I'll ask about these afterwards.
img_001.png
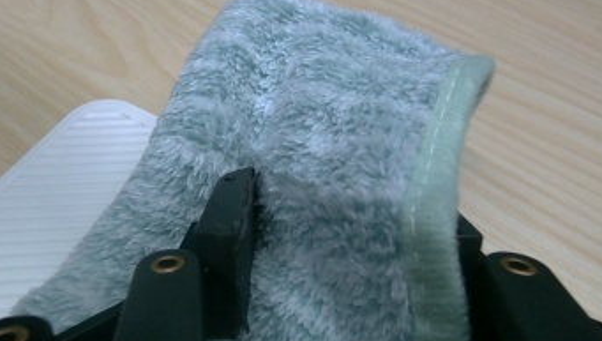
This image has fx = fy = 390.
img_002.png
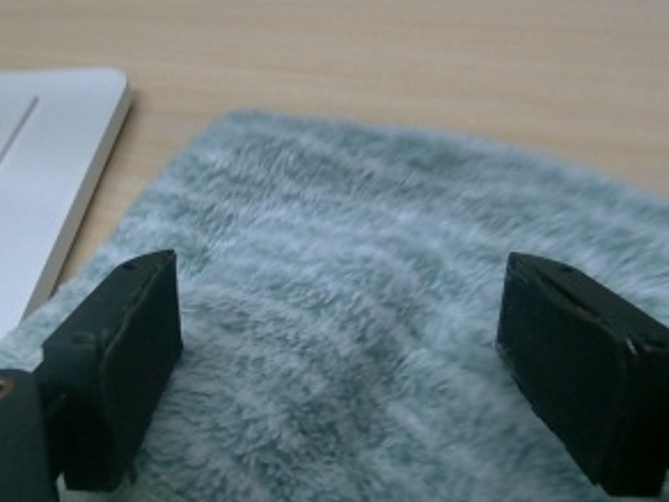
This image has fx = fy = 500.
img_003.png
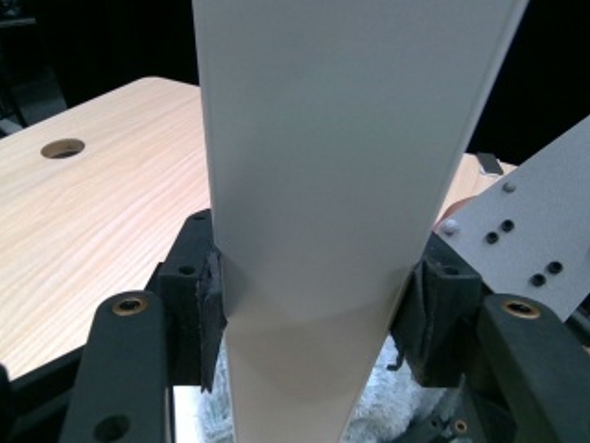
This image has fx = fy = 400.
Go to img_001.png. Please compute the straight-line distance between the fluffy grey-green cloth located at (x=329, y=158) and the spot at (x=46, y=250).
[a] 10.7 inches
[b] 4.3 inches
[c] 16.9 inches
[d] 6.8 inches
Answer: b
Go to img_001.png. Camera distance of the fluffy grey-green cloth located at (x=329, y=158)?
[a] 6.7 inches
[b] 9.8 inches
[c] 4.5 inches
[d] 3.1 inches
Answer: d
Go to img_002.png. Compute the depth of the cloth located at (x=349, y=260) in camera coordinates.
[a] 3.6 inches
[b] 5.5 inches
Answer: b
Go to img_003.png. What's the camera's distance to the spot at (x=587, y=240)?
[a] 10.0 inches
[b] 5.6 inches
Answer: b
